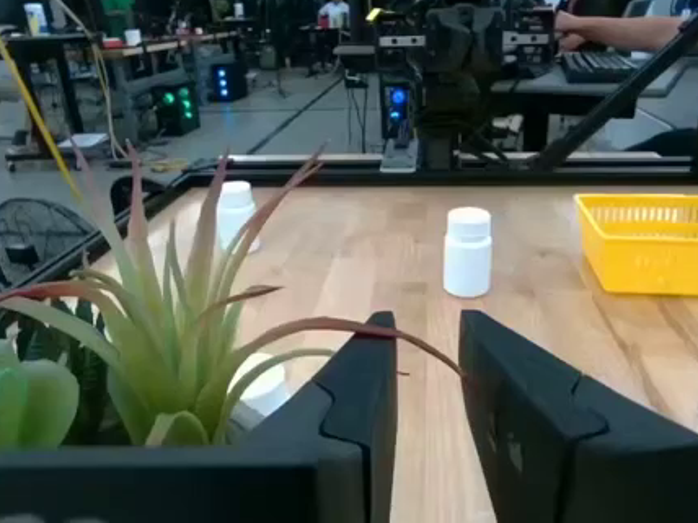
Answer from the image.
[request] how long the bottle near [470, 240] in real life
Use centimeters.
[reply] 7.7 centimeters.
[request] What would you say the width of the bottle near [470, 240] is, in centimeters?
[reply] 3.8 centimeters.
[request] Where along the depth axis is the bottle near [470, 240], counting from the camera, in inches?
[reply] 17.4 inches.
